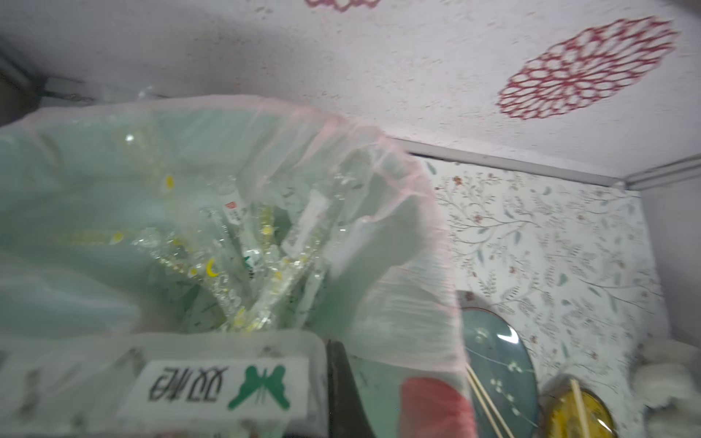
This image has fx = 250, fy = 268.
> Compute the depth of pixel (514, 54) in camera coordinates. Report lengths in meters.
0.30 m
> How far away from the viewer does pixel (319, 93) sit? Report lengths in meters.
0.36 m
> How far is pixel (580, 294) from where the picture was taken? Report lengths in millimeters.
468 mm
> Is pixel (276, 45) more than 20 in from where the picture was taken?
nope
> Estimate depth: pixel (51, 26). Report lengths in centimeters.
27 cm
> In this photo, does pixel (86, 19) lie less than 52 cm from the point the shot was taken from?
yep
